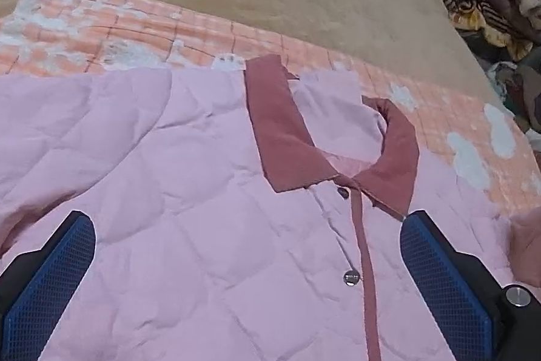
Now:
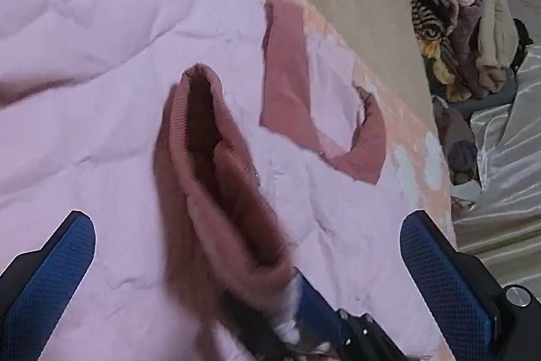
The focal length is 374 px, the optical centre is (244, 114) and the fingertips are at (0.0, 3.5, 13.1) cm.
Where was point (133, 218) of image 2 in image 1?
[144, 277]
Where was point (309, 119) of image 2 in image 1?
[313, 151]
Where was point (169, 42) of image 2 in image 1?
[154, 137]
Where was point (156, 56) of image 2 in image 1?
[144, 151]
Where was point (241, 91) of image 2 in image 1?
[235, 151]
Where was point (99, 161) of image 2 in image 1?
[110, 241]
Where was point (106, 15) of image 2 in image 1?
[93, 137]
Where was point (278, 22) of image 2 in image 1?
[253, 81]
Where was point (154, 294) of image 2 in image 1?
[172, 330]
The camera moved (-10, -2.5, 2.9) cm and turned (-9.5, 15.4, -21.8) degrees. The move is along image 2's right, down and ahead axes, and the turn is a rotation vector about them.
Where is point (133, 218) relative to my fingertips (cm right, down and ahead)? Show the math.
Same point in image 1: (144, 277)
Lens distortion: too large to triangulate
Estimated depth ≈ 18.7 cm
Right of the camera ≈ -5.9 cm
Down from the camera ≈ 5.5 cm
Offset = (right, down, depth) - fingertips = (-5.9, 5.5, 18.7) - (0.0, 3.5, 13.1) = (-5.9, 2.0, 5.6) cm
Between the fingers? no
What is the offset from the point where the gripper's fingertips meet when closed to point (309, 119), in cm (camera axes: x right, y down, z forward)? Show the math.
Same point in image 1: (313, 151)
Lens distortion: small
With the camera's turn undone = (313, 151) rotated by (9.5, -15.4, 21.8) degrees = (207, 94)
Disparity in x = 207 - 309 = -102 px
Pixels from centre = 207 - 244 = -37 px
Depth = (focal length * move right - pixels from centre * move ahead) / disparity = (374 * (-10) - (-37) * 2.9) / (-102) = (-3740 - (-107.3)) / (-102) = -3632.7 / (-102) = 35.6 cm
Right of the camera = (x - centre x) * depth / focal length = (309 - 244) * 35.6 / 374 = 6.2 cm
Down from the camera = (y - centre y) * depth / focal length = (119 - 114) * 35.6 / 374 = 0.5 cm
Offset = (right, down, depth) - fingertips = (6.2, 0.5, 35.6) - (0.0, 3.5, 13.1) = (6.2, -3.0, 22.5) cm
Between the fingers? no
